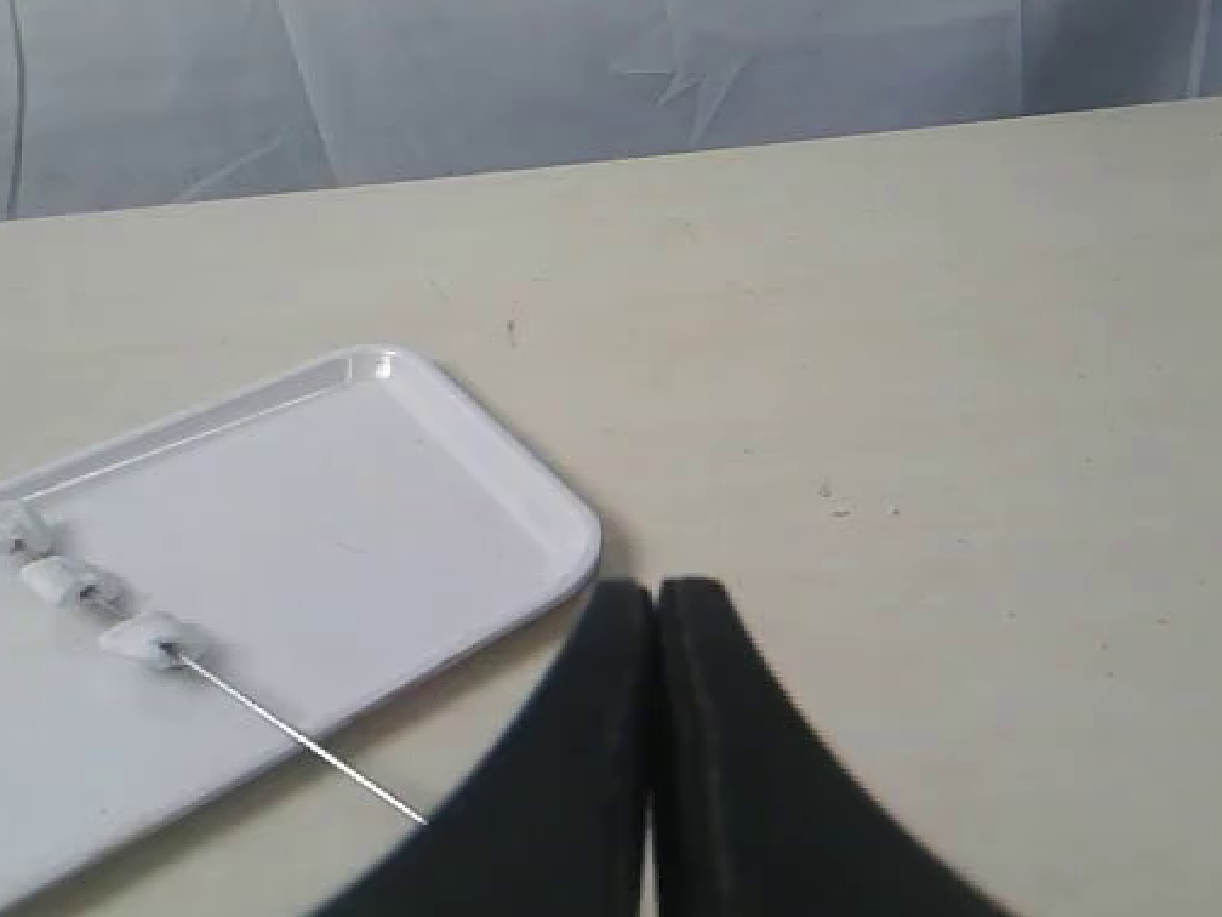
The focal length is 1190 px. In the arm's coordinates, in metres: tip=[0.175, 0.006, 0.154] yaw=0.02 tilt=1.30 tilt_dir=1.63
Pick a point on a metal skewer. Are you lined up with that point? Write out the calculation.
Metal skewer: at (195, 665)
Where the gripper would land if it went straight down: below the picture
Error right in the picture ≈ -0.164 m
Error up in the picture ≈ 0.164 m
Picture right, in the arm's axes = (cos(yaw), sin(yaw)) = (cos(0.02), sin(0.02)) = (1.000, 0.020)
Picture up, in the arm's axes = (-sin(yaw), cos(yaw)) = (-0.020, 1.000)
Move = error right × picture right + error up × picture up = -0.164 × (1.000, 0.020) + 0.164 × (-0.020, 1.000) = (-0.167, 0.161) m
New position = tip + move = (0.175, 0.006) + (-0.167, 0.161) = (0.008, 0.167) m
Distance to move = √((-0.167)² + 0.161²) = 0.232 m
Lined up (within 0.02 m)? 0.232 ≥ 0.02, so no
